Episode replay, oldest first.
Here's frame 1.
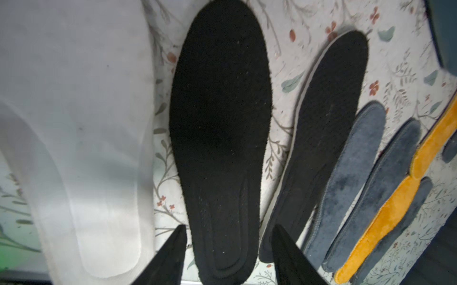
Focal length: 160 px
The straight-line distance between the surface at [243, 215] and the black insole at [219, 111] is 98 mm.
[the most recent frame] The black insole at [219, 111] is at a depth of 116 mm.
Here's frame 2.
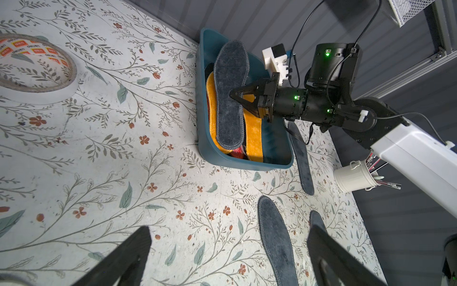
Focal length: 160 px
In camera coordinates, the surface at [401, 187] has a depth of 583 mm.
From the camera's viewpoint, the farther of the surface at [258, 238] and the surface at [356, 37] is the surface at [356, 37].
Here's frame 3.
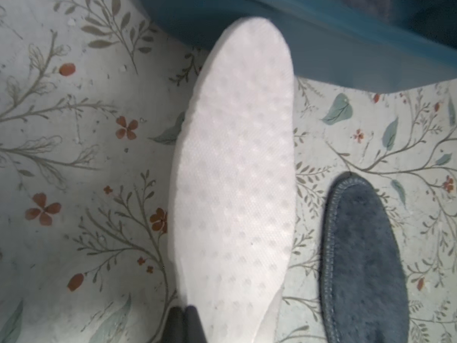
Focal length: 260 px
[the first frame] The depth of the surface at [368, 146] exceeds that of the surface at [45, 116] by 117 mm.
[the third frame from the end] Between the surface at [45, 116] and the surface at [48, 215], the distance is 57 mm.
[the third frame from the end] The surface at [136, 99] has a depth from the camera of 97 mm.
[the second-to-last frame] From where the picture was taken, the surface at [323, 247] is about 79 mm away.
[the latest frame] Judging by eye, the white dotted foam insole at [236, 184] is 105 mm from the camera.
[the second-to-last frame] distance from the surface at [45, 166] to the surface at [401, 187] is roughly 951 mm
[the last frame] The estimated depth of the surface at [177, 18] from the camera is 116 mm.
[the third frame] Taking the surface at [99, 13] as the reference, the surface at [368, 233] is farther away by 82 mm.
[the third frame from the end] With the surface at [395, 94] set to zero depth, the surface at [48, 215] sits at -103 mm.
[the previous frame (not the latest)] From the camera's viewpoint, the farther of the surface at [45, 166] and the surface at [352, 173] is the surface at [352, 173].
